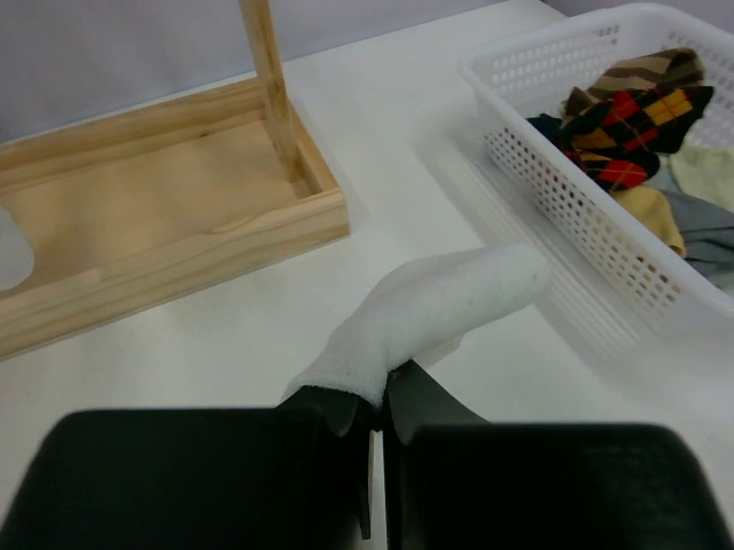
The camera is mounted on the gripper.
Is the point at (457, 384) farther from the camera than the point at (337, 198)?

No.

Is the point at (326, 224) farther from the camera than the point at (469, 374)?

Yes.

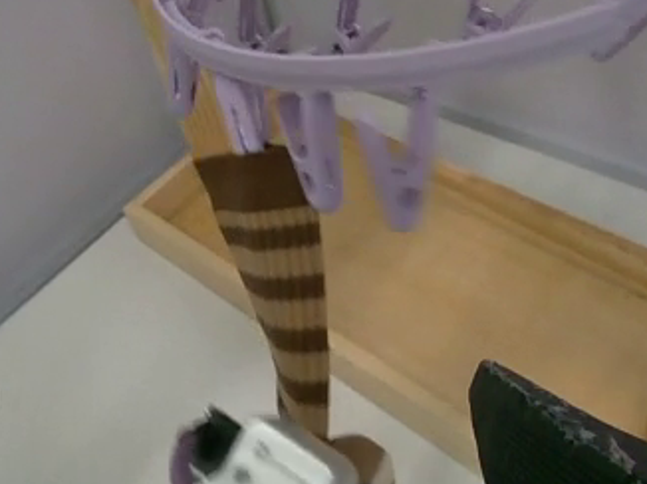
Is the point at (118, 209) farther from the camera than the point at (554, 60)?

Yes.

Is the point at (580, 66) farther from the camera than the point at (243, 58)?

Yes.

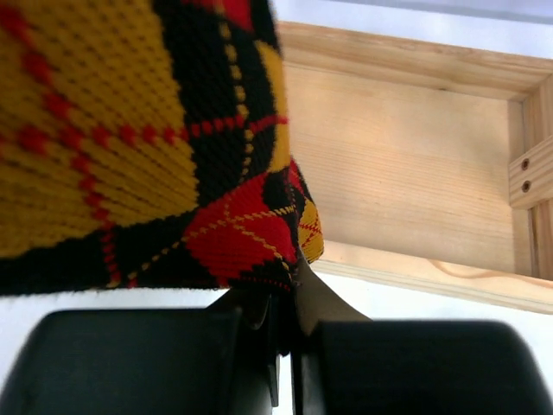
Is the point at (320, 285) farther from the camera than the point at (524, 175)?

No.

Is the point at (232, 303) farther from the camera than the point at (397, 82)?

No.

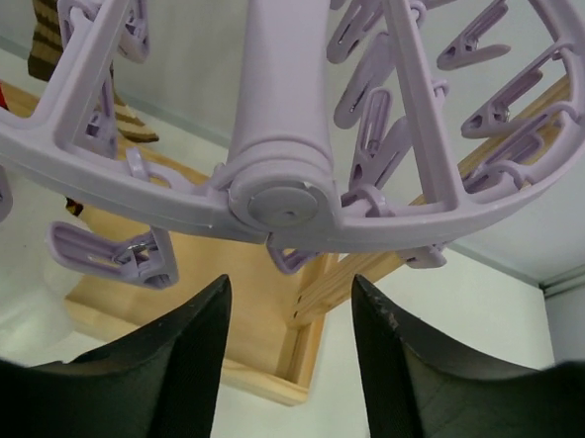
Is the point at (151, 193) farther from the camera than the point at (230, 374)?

No.

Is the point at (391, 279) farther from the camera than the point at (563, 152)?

Yes.

